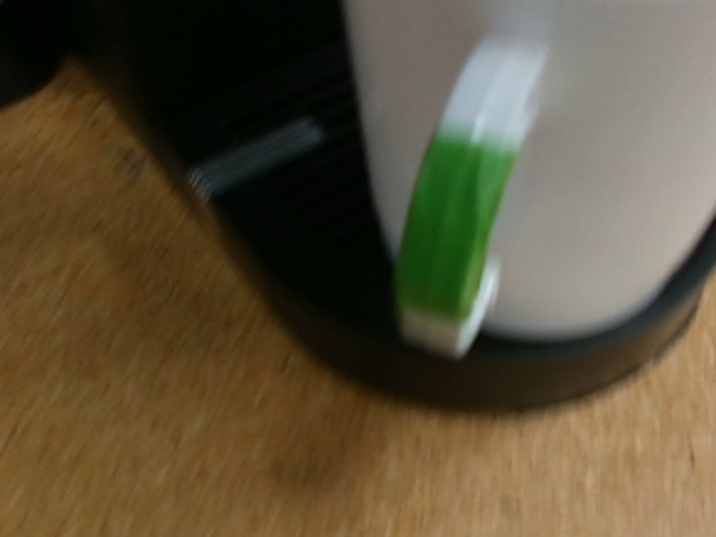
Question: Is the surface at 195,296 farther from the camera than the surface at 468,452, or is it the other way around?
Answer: The surface at 195,296.

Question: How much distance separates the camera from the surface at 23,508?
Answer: About 16.4 cm.

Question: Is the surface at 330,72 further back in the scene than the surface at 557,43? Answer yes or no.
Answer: Yes.

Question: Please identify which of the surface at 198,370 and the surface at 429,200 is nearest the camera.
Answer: The surface at 429,200.

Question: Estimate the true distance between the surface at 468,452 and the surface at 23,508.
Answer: About 9.7 cm.

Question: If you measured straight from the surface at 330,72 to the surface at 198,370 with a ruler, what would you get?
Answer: About 8.1 cm.

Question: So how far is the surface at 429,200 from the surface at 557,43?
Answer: About 2.4 cm.

